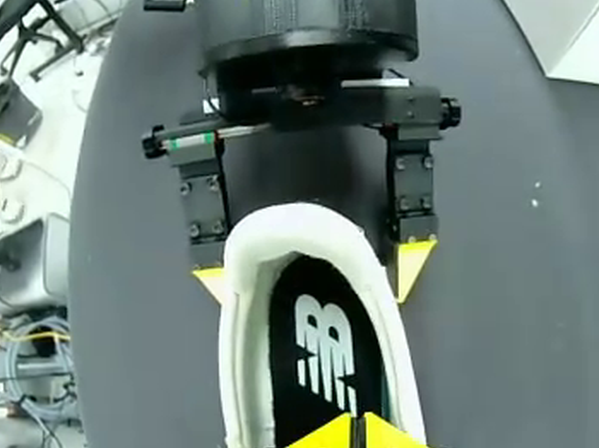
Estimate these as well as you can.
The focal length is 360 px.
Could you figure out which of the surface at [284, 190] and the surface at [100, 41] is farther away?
surface at [100, 41]

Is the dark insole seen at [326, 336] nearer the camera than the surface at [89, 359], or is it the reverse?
dark insole seen at [326, 336]

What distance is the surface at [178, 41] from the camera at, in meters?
0.299

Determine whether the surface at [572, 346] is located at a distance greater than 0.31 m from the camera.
No.

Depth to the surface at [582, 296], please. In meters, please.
0.187

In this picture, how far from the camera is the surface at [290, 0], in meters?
0.078

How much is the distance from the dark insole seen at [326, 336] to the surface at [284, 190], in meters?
0.104

